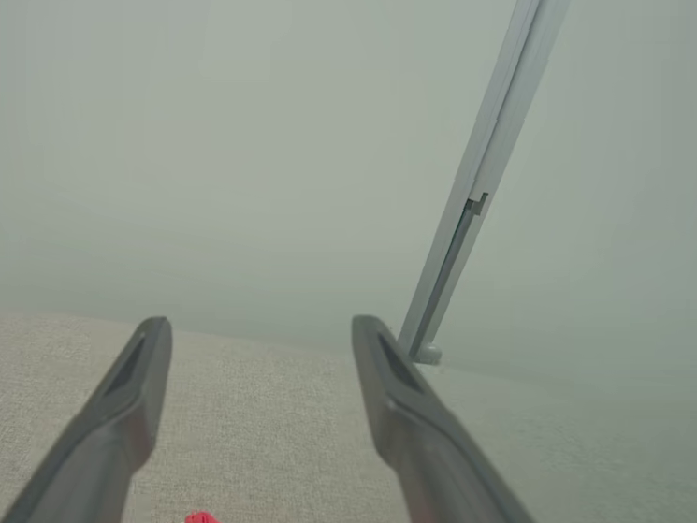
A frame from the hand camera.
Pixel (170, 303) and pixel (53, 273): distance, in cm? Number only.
18.0
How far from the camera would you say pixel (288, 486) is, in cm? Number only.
26.0
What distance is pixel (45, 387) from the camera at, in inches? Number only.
11.1
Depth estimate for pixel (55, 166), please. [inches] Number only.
22.6
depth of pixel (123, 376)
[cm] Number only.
7.8
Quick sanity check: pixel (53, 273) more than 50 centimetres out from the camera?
yes
